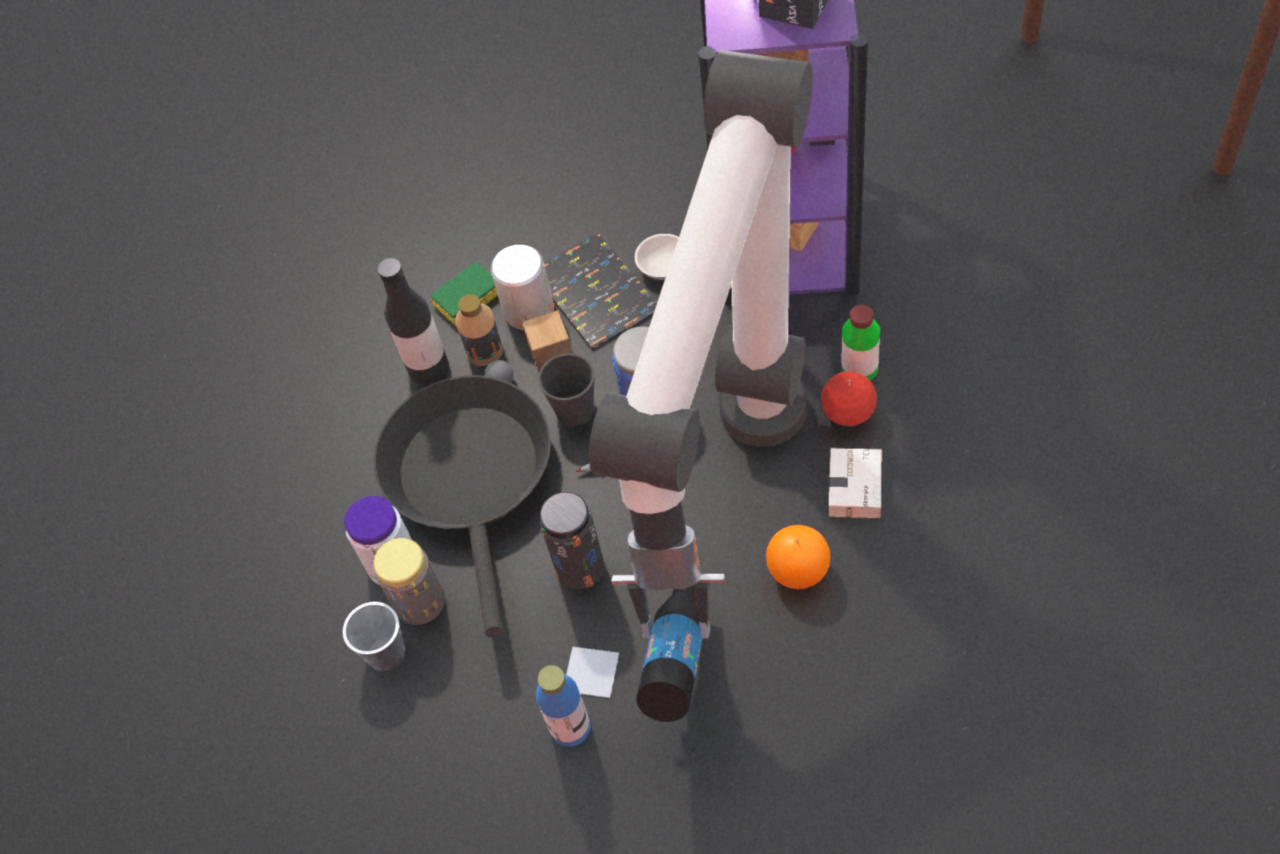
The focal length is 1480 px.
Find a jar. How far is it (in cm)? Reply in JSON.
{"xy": [409, 581], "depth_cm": 180.5}
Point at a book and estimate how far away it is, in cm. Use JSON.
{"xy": [597, 291], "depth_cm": 214.9}
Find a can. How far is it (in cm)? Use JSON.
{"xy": [521, 284], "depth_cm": 204.4}
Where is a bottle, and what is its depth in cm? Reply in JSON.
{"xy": [861, 342], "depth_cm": 195.3}
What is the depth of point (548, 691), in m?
1.673
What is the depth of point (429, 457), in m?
2.031
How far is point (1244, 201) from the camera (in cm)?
212.6
